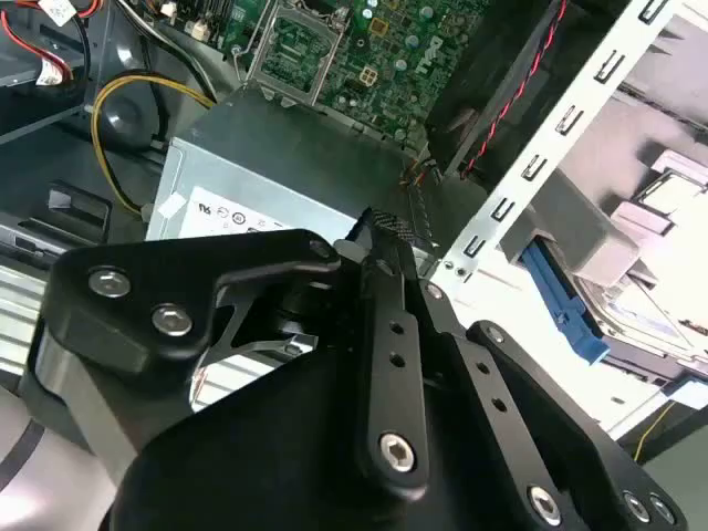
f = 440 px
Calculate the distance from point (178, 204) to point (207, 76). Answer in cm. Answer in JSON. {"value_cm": 14.1}
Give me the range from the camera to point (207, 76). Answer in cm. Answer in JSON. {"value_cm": 31.1}
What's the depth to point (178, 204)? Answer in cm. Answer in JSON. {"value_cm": 21.7}
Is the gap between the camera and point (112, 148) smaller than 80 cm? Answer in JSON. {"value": true}
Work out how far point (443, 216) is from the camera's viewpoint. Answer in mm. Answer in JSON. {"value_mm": 243}
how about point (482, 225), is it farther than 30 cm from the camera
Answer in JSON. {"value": false}
